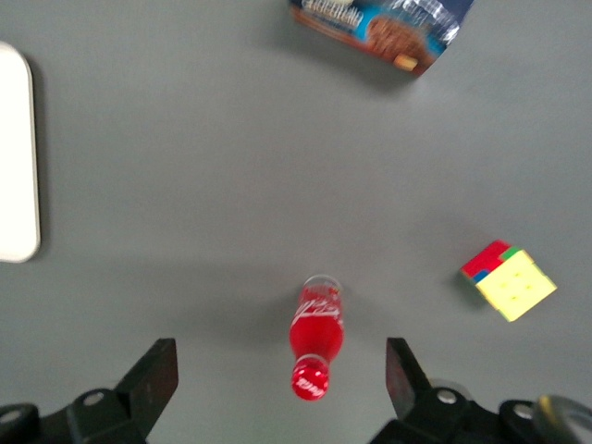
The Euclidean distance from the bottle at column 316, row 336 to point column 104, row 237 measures 31.2 cm.
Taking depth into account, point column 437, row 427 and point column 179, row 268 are 41.7 cm apart.
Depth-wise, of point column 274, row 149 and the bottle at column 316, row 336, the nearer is the bottle at column 316, row 336.
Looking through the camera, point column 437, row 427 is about 8.2 cm away.
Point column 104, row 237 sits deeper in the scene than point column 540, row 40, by 7.5 cm.
